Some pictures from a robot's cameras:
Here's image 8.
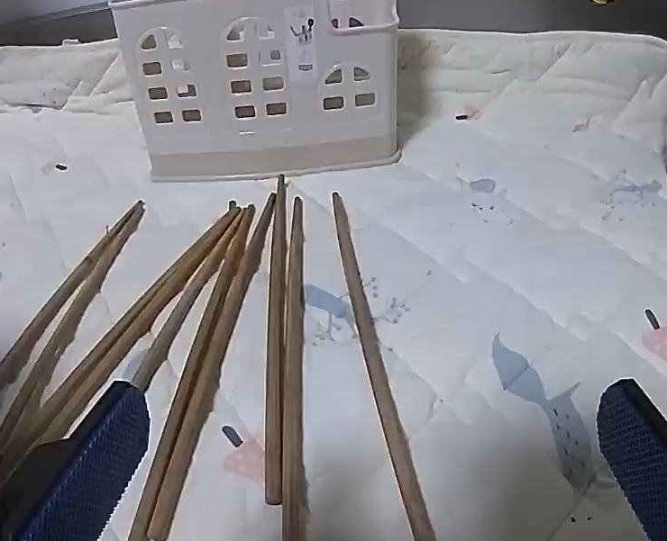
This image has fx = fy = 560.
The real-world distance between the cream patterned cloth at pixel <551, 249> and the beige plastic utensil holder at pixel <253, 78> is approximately 22.3 centimeters.
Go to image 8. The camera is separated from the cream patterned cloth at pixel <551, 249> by 31.9 centimeters.
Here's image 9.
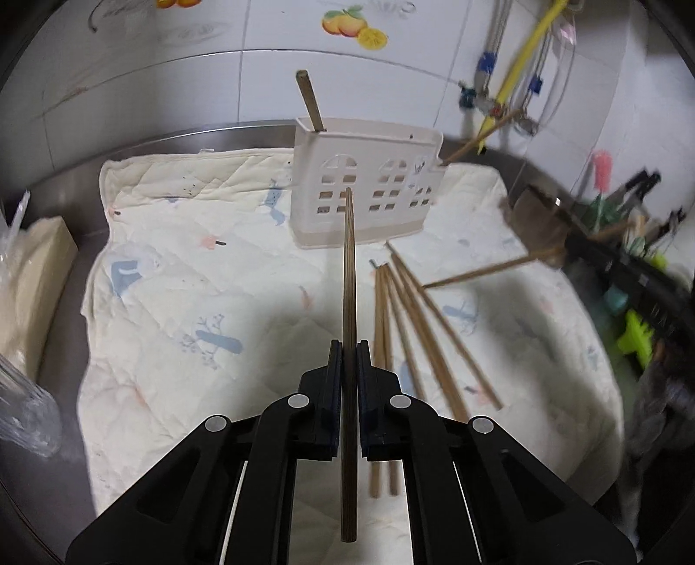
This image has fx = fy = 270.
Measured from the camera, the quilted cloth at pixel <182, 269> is 25.5 centimeters away.
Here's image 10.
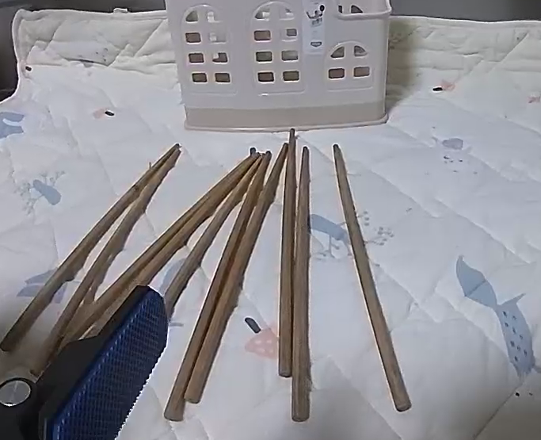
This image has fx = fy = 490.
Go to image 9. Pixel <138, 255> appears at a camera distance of 24.4 centimeters.
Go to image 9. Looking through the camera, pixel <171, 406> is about 16.6 centimeters away.
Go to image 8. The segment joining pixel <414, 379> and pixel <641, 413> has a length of 17.3 centimeters.
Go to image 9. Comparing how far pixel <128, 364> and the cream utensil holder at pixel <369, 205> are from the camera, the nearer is pixel <128, 364>.
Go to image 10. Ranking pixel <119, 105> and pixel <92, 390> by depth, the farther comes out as pixel <119, 105>.
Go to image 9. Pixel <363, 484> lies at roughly 15.8 centimeters from the camera.
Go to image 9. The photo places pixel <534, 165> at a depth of 50.4 centimeters.
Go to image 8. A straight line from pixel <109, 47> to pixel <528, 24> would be 38.3 centimeters long.
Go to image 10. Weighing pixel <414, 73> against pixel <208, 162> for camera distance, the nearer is pixel <208, 162>.
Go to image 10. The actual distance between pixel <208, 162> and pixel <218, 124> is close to 5.1 centimeters.
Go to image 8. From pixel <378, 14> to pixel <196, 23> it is 13.6 centimeters.
